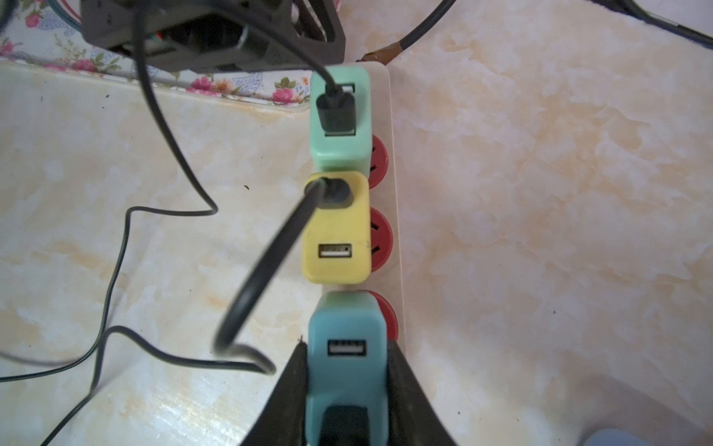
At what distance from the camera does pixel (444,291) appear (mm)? 168 mm
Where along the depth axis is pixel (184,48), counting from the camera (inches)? 3.5 in
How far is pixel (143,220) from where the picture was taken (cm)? 17.6 cm
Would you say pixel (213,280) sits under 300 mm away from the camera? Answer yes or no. yes
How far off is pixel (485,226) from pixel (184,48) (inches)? 7.5 in
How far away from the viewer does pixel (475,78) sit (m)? 0.203 m
